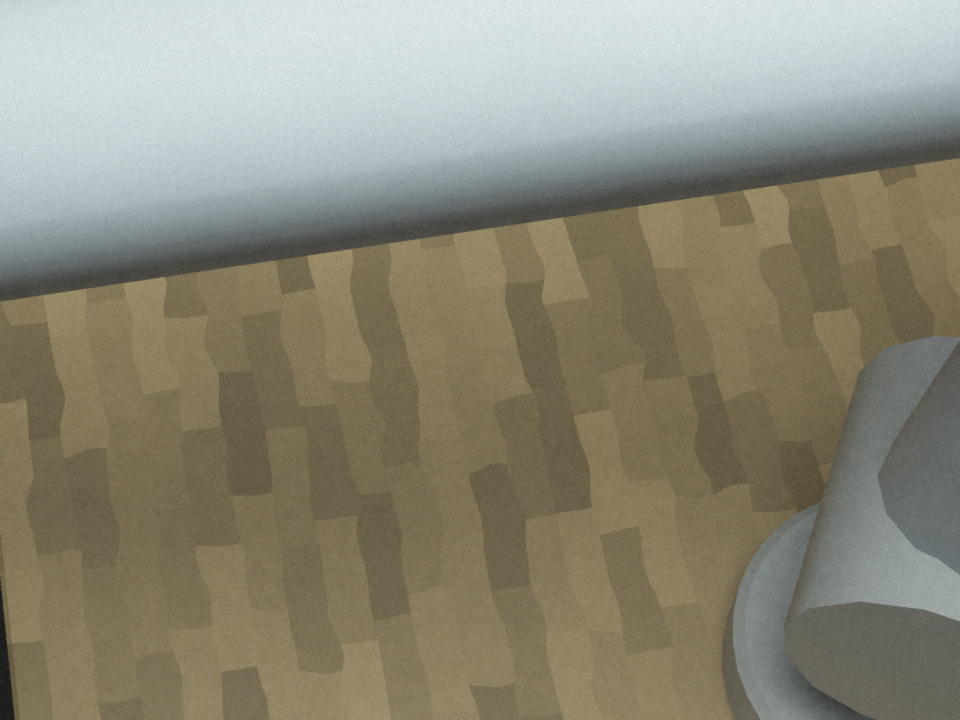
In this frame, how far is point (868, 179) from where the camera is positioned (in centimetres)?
105.2

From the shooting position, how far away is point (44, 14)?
1.783ft

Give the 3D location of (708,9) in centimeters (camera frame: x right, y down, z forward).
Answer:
(4.9, -7.5, 51.4)

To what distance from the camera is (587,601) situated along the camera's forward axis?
0.947m

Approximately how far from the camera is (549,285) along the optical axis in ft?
3.332

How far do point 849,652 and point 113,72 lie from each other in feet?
1.253

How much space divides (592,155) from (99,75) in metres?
0.111

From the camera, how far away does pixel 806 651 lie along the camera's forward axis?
2.697ft

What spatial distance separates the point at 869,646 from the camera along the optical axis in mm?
803

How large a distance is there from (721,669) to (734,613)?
3.3 cm

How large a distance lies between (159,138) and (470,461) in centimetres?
45.4

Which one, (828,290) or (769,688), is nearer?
(769,688)

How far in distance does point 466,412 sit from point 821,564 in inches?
8.75

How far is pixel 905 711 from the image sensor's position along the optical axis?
2.745 ft

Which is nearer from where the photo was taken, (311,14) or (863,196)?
(311,14)

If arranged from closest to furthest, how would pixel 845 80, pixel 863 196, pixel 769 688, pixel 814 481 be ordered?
pixel 845 80
pixel 769 688
pixel 814 481
pixel 863 196

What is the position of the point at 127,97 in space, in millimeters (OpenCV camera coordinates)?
(-78, -58, 533)

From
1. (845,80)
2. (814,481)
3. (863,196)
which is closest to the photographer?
(845,80)

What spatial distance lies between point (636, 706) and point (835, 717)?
79 millimetres

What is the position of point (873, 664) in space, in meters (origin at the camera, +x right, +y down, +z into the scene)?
(0.133, 0.103, 0.813)

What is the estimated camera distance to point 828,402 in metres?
0.997

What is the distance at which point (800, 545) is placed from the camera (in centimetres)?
92.6

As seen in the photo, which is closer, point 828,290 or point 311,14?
point 311,14
